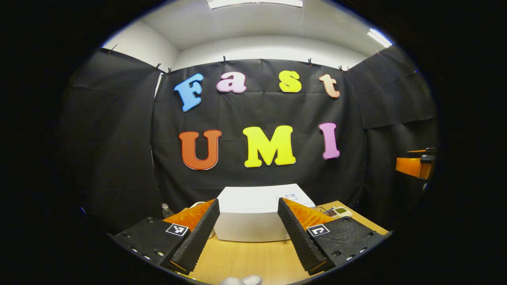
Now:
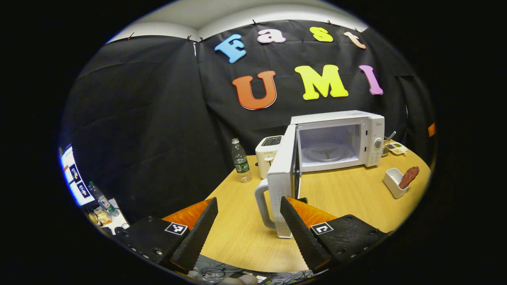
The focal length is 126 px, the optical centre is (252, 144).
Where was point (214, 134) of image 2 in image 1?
[156, 183]
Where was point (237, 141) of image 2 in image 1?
[166, 205]
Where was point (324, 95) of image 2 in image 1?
[268, 163]
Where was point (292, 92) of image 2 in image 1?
[235, 157]
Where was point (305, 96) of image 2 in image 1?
[246, 163]
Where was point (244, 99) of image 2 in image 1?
[187, 157]
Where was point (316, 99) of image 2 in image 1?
[258, 167]
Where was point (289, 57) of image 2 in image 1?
[241, 114]
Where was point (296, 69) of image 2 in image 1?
[244, 130]
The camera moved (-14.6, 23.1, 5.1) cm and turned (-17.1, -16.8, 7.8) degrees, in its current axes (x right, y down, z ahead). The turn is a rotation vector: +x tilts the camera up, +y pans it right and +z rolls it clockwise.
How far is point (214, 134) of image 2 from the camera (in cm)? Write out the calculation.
Match in image 1: (156, 183)
Lens distortion: too large to triangulate
Depth ≈ 86.0 cm
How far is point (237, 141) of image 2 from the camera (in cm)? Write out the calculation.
Match in image 1: (166, 205)
Lens distortion: too large to triangulate
Depth ≈ 49.3 cm
